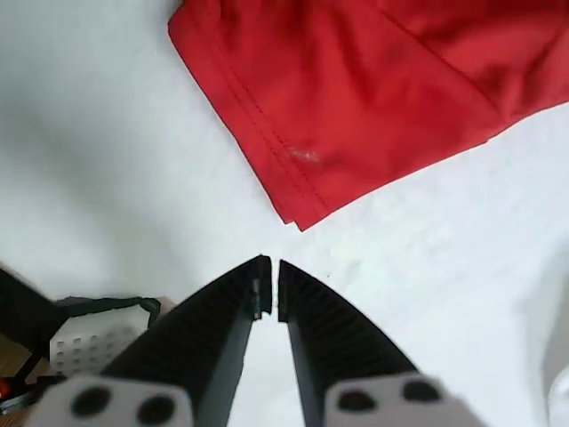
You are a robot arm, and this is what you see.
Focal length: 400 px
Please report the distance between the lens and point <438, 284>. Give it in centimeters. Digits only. 22.7
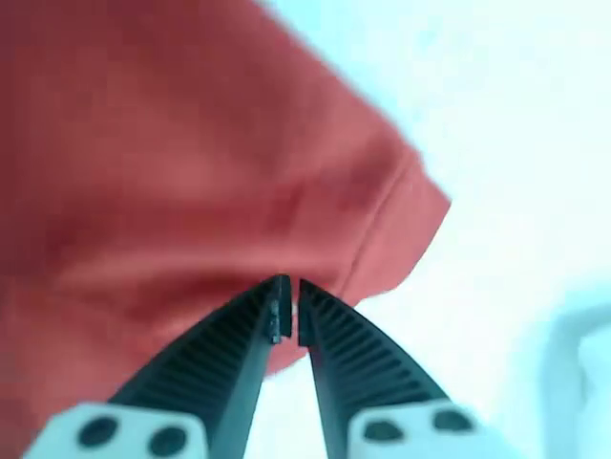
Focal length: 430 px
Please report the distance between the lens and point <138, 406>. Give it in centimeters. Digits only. 8.1
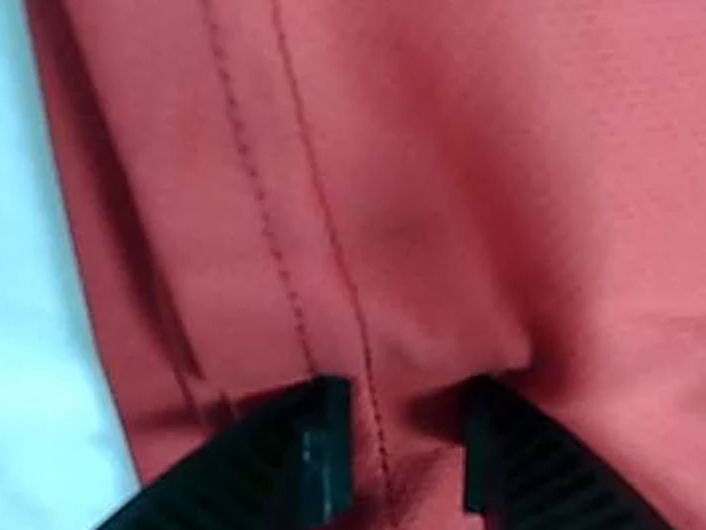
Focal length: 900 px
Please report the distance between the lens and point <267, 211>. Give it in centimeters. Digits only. 10.7
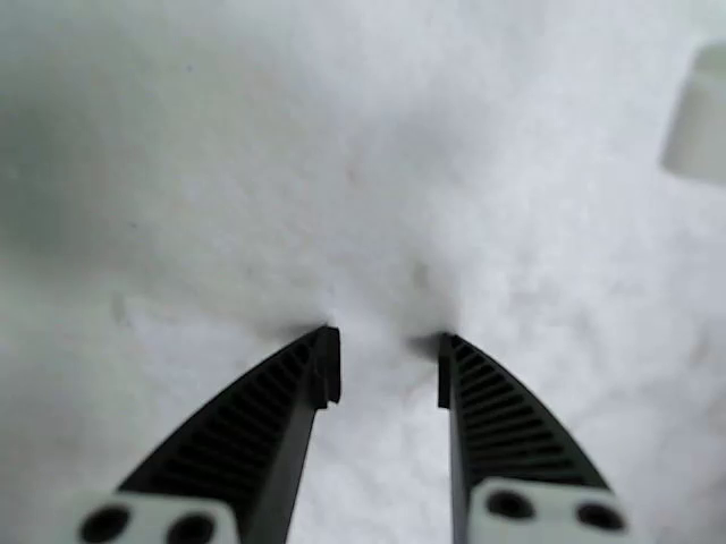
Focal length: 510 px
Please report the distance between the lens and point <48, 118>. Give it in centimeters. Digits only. 12.0
